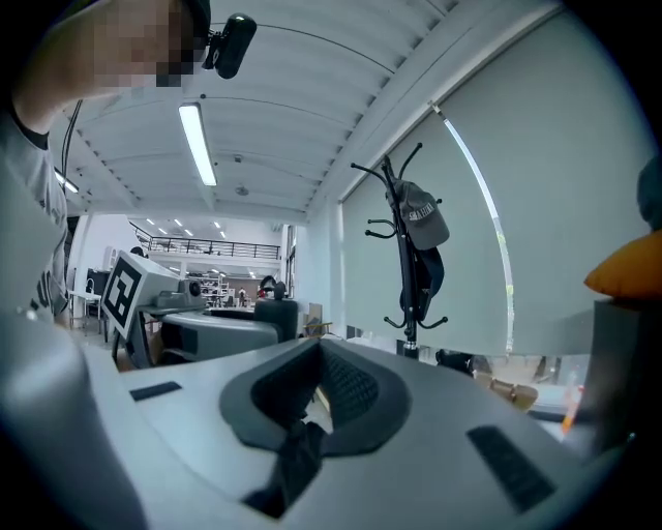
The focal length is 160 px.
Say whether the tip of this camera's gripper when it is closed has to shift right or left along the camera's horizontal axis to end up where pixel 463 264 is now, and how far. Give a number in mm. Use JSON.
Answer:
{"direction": "right", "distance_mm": 841}

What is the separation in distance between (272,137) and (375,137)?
1171mm

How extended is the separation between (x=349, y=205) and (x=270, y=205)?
5.588 ft

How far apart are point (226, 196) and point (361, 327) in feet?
10.139

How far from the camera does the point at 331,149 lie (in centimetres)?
174.4

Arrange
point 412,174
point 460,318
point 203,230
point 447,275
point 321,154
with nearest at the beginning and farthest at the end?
point 460,318 < point 447,275 < point 412,174 < point 321,154 < point 203,230

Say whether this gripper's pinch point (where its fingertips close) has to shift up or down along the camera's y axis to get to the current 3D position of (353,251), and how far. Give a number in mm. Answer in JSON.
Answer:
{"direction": "up", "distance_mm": 232}

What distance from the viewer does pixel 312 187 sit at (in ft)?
8.280

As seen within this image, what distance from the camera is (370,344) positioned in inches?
60.17

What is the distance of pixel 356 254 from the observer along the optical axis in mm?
1883

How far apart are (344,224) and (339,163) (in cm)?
83.0

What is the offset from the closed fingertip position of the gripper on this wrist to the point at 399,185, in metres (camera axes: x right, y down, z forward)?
(0.238, -0.302, 0.326)

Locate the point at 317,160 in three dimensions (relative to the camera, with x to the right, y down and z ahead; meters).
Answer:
(-0.125, -1.448, 1.934)

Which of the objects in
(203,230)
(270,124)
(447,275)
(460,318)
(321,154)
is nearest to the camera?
(460,318)

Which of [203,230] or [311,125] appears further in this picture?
[203,230]

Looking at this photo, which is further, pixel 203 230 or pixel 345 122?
pixel 203 230

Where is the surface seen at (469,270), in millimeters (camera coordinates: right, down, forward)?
(844, 33, 733)

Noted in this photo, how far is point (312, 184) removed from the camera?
243.8cm

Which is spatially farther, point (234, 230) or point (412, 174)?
point (234, 230)

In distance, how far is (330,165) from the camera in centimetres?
200.0

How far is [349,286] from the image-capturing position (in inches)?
77.74

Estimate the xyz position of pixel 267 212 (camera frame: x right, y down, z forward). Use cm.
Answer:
(-117.0, -104.7, 292.6)

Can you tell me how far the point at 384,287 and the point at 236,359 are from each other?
1488 millimetres

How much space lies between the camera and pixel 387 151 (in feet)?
4.448

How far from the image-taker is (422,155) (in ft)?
3.326

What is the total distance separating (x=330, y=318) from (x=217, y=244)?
342.6 centimetres

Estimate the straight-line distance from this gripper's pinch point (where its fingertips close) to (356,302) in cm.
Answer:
179.1
